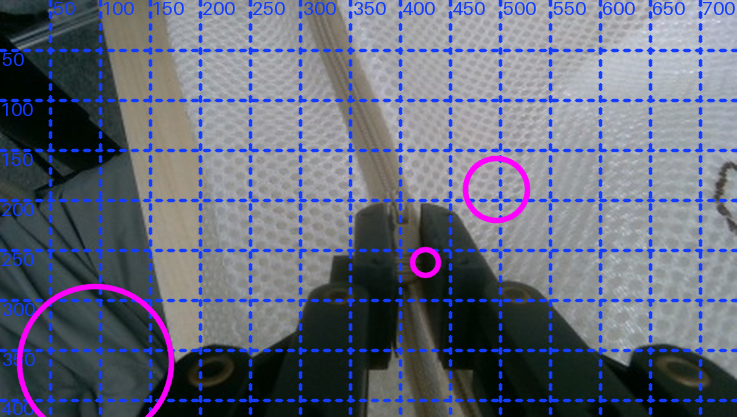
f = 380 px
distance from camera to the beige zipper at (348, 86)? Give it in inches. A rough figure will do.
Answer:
5 inches
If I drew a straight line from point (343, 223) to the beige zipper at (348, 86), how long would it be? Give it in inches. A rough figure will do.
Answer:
2 inches
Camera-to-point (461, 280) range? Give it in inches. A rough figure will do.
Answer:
3 inches
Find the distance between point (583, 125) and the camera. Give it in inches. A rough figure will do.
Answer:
5 inches
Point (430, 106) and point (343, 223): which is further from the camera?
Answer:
Point (430, 106)
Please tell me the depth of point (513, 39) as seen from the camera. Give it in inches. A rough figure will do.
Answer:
6 inches
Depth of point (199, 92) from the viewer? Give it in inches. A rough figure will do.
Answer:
5 inches
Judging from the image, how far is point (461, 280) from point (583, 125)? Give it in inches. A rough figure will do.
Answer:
3 inches
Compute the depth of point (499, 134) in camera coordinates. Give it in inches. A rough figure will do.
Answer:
5 inches
